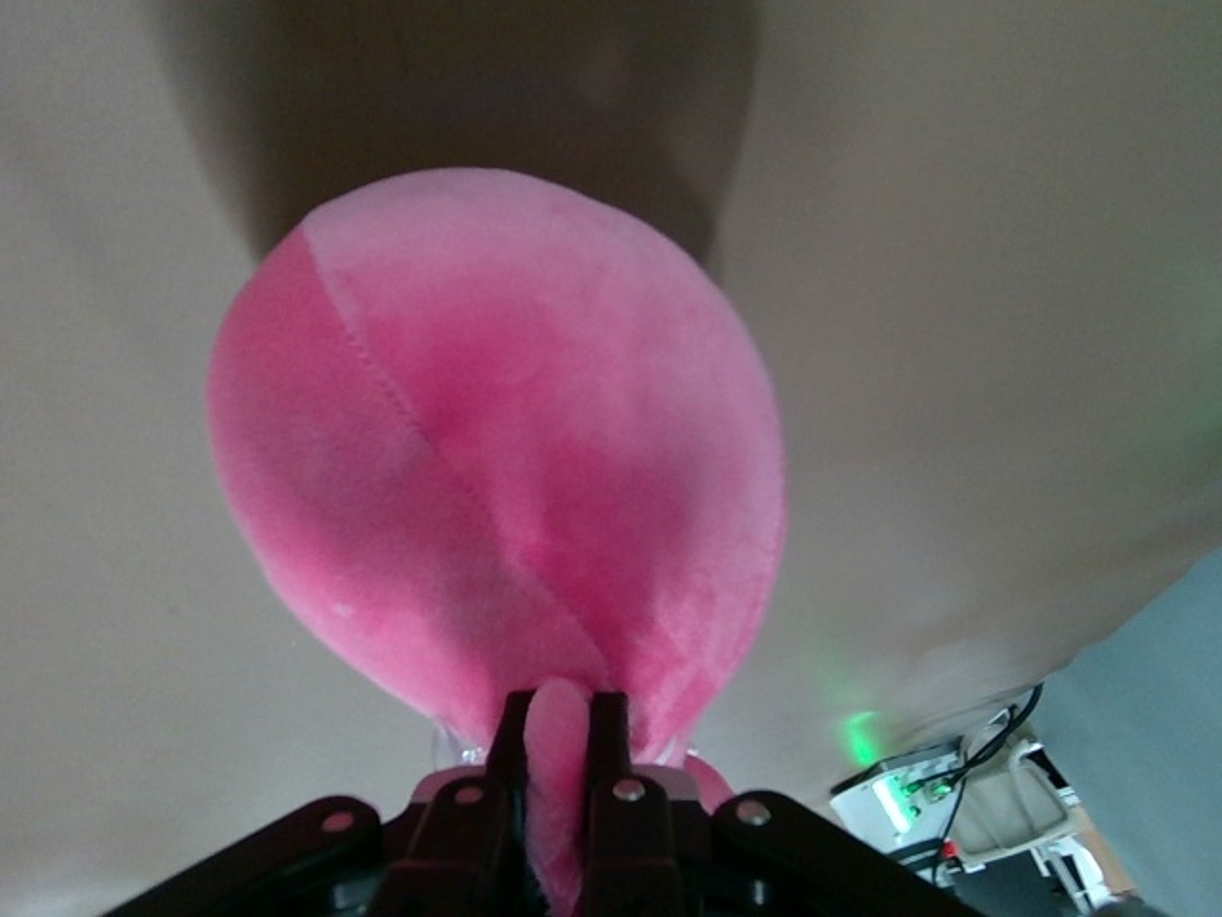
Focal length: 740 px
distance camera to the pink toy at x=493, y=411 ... 17.1 cm
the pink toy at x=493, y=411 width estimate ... 14.8 cm
